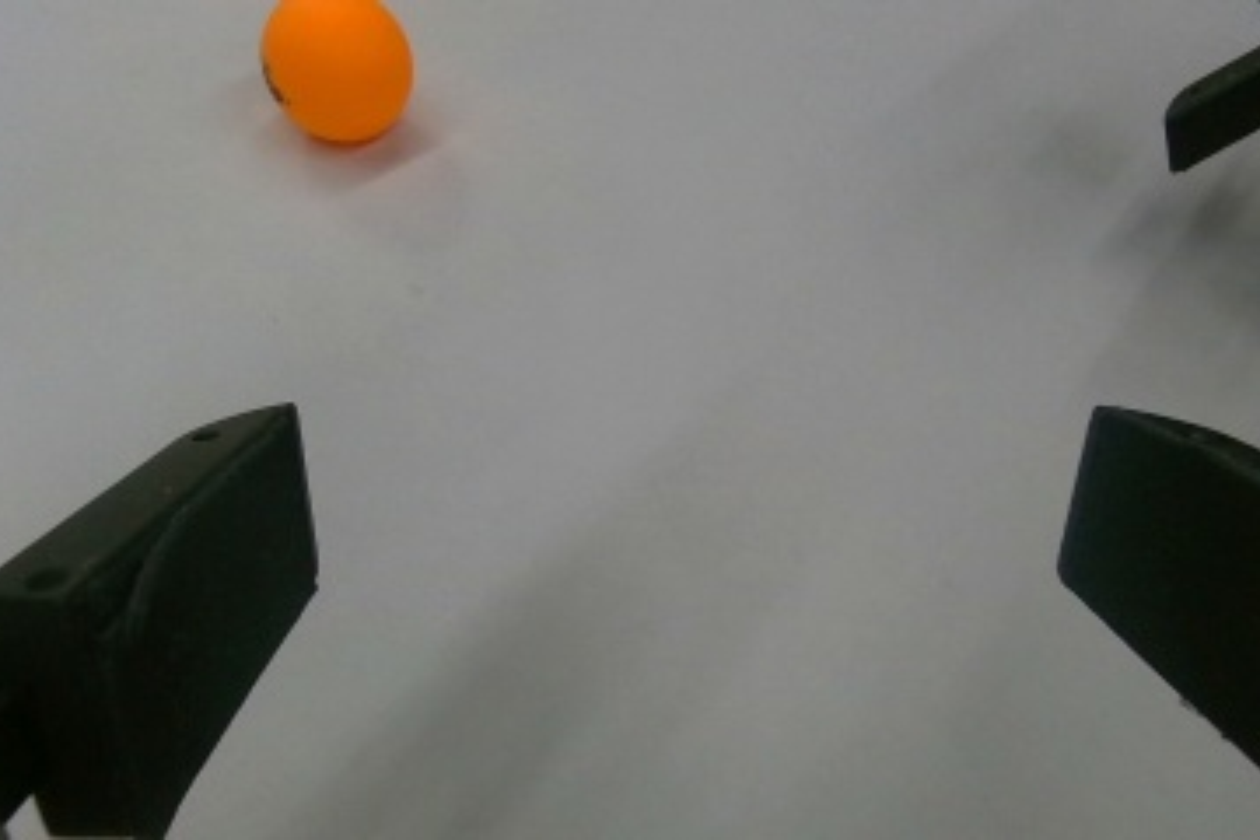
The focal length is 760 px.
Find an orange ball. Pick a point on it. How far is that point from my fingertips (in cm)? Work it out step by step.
Where the fingertips would meet: at (673, 433), depth ≈ 11.2 cm
Orange ball: at (334, 43), depth ≈ 19.9 cm
Forward = object depth - fingertip depth = 19.9 - 11.2 = 8.7 cm
Right of the fingertips ≈ -8.1 cm
Down from the fingertips ≈ -10.1 cm
Total distance = √(forward² + right² + down²) = √(8.7² + (-8.1)² + (-10.1)²) = 15.6 cm
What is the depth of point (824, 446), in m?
0.192
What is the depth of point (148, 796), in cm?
6.2
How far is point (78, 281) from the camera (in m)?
0.188
